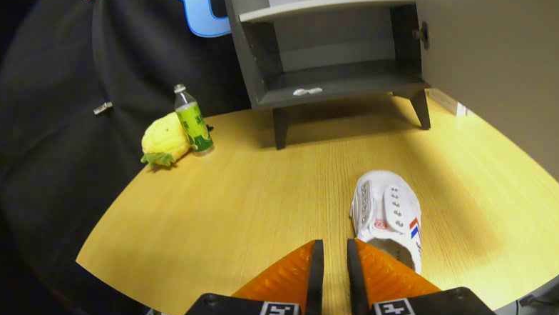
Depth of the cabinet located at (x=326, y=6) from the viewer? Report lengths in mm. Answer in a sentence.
The estimated depth of the cabinet located at (x=326, y=6) from the camera is 362 millimetres.

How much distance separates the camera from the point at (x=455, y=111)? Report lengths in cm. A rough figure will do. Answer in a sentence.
Seen from the camera, the point at (x=455, y=111) lies at a depth of 46 centimetres.

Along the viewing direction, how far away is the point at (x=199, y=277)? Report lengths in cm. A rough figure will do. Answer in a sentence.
Looking through the camera, the point at (x=199, y=277) is about 28 centimetres away.

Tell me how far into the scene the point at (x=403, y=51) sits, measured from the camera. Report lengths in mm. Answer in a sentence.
In camera coordinates, the point at (x=403, y=51) has a depth of 489 millimetres.

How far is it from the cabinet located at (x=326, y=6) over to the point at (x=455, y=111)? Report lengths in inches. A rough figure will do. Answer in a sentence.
Taking depth into account, the cabinet located at (x=326, y=6) and the point at (x=455, y=111) are 17 inches apart.

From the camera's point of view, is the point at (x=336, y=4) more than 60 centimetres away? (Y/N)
N

